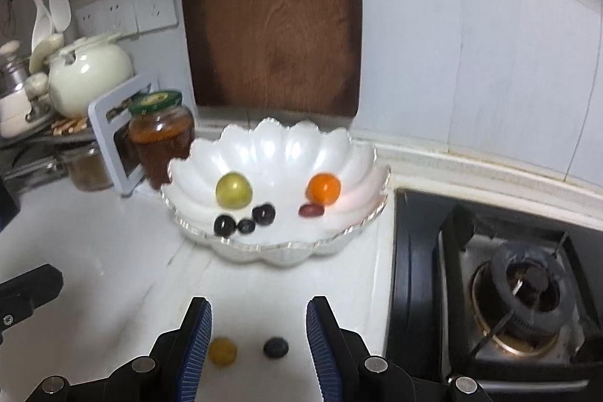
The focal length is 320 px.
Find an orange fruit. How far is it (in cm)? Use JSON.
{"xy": [323, 187], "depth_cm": 39.2}
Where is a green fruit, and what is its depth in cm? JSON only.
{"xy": [233, 190], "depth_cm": 39.4}
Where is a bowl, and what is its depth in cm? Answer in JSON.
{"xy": [275, 156], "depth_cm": 48.5}
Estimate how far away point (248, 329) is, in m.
0.288
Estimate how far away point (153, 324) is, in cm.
29.9
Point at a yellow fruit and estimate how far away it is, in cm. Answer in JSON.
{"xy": [223, 352], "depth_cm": 25.2}
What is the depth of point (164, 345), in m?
0.086
